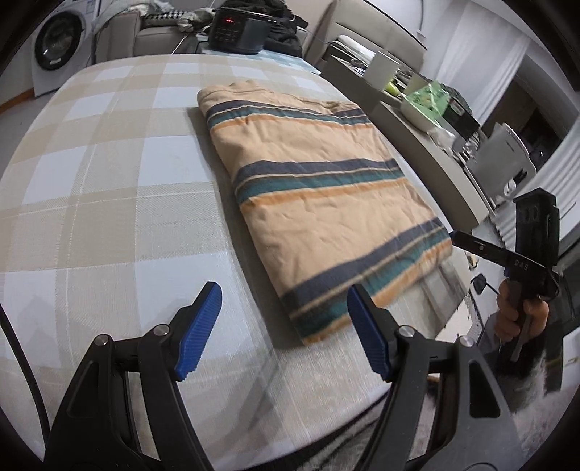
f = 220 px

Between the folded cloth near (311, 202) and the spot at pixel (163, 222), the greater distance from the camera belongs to the folded cloth near (311, 202).
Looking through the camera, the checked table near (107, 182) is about 0.165m away.
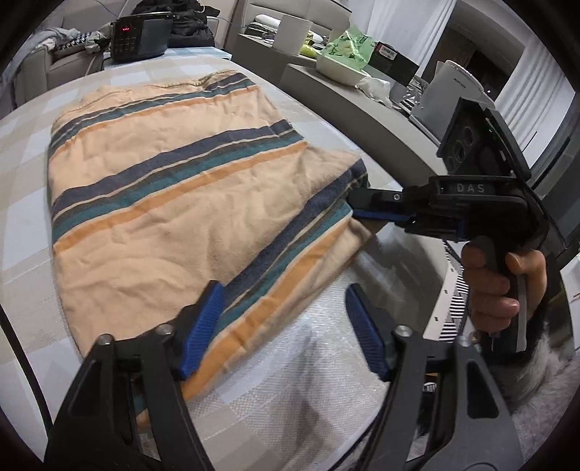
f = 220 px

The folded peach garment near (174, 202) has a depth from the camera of 0.138m.
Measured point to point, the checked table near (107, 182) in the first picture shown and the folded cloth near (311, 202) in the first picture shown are 0.206m apart.
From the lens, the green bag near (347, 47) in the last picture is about 0.353m away.
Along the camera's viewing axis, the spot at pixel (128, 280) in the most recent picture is 0.099m out.
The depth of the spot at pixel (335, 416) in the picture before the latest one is 0.126m.
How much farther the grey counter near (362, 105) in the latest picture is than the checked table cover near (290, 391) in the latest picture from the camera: 0.242m.
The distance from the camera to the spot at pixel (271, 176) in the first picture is 0.200m.
